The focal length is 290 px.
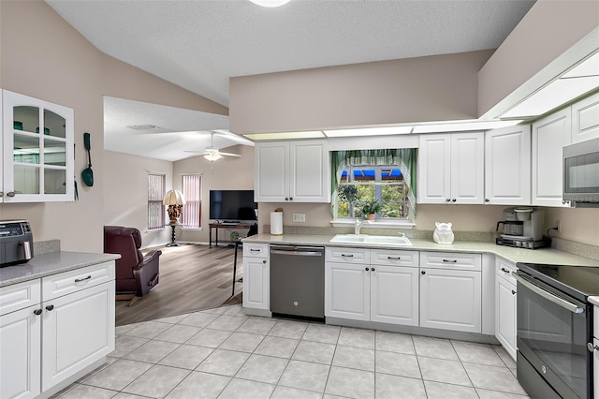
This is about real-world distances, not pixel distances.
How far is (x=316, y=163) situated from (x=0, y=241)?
2.78 meters

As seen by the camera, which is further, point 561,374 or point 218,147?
point 218,147

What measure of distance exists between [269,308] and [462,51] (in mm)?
3263

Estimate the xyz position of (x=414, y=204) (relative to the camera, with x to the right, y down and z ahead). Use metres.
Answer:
(1.36, 0.06, 3.42)

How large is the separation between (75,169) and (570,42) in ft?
12.3

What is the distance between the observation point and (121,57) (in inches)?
122

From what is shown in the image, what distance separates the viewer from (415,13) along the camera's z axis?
2168 mm

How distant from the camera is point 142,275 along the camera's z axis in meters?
3.96

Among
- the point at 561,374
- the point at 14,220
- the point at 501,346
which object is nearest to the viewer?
the point at 561,374

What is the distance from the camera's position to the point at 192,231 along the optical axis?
8.79 metres

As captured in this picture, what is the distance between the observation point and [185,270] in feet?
18.4

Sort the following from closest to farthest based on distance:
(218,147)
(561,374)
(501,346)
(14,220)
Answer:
(561,374), (14,220), (501,346), (218,147)

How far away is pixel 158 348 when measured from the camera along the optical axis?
104 inches

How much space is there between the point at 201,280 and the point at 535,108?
15.9 ft

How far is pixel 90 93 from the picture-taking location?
2.89 meters

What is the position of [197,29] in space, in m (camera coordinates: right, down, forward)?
(-0.86, -1.44, 2.45)

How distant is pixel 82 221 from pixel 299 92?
2.53 meters

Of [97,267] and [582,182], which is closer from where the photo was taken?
[582,182]

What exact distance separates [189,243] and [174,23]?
7225mm

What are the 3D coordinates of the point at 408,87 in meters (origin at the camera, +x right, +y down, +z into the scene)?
(1.06, -1.09, 2.81)

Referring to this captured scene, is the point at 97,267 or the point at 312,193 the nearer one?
the point at 97,267

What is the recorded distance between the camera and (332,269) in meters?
3.08

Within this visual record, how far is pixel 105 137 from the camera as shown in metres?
5.61
